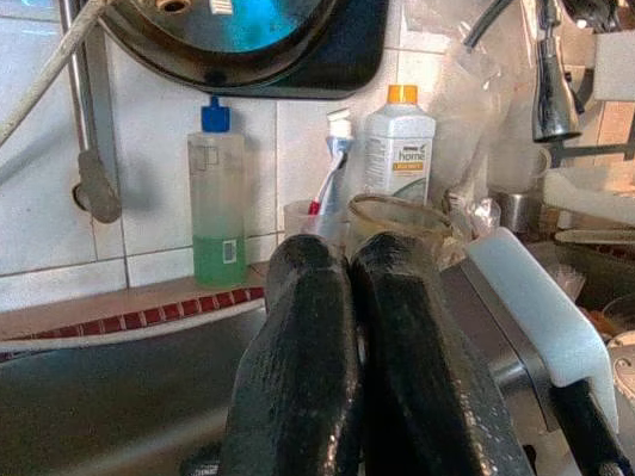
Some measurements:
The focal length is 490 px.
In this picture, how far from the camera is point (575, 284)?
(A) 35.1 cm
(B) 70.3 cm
B
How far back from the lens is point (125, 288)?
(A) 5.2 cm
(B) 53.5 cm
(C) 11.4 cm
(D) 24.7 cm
B
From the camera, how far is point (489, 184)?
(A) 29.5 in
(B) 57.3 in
A
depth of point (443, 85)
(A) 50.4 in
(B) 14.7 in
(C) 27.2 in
C
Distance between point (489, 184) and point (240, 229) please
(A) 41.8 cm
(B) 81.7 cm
A
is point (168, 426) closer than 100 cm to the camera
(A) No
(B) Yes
B
